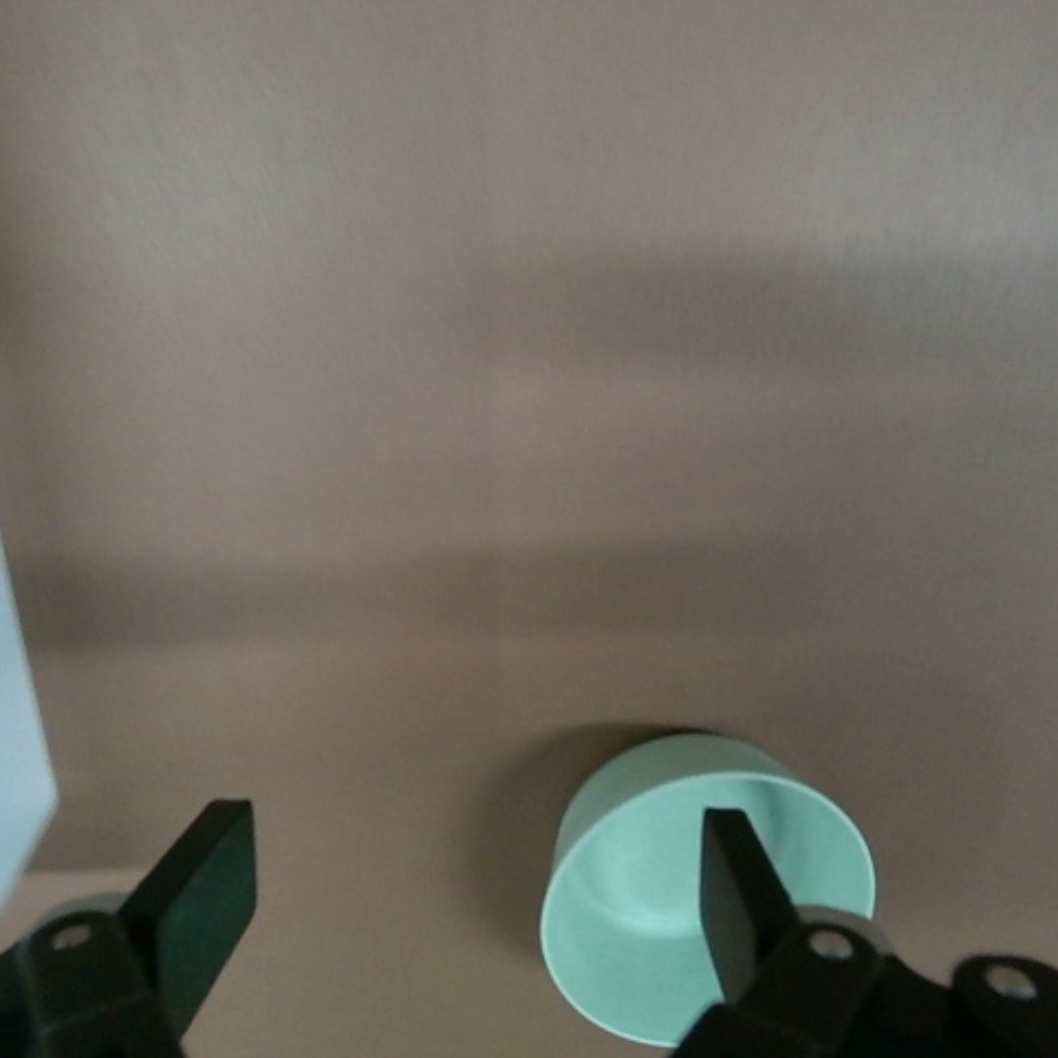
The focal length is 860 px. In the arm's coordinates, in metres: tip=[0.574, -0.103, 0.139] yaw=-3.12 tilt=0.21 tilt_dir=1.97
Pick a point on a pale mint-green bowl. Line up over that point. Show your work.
Pale mint-green bowl: pixel (620, 924)
Where the gripper would land: (469, 603)
Offset right in the picture ≈ 0.056 m
Offset up in the picture ≈ -0.143 m
Picture right, in the arm's axes = (cos(yaw), sin(yaw)) = (cos(-3.12), sin(-3.12)) = (-1.000, -0.022)
Picture up, in the arm's axes = (-sin(yaw), cos(yaw)) = (0.022, -1.000)
Move = offset right × picture right + offset up × picture up = 0.056 × (-1.000, -0.022) + (-0.143) × (0.022, -1.000) = (-0.059, 0.142) m
Goal = tip + move = (0.574, -0.103) + (-0.059, 0.142) = (0.515, 0.039) m
Distance to move = √((-0.059)² + 0.142²) = 0.154 m
Already lined up (within 0.02 m)? 0.154 ≥ 0.02, so no
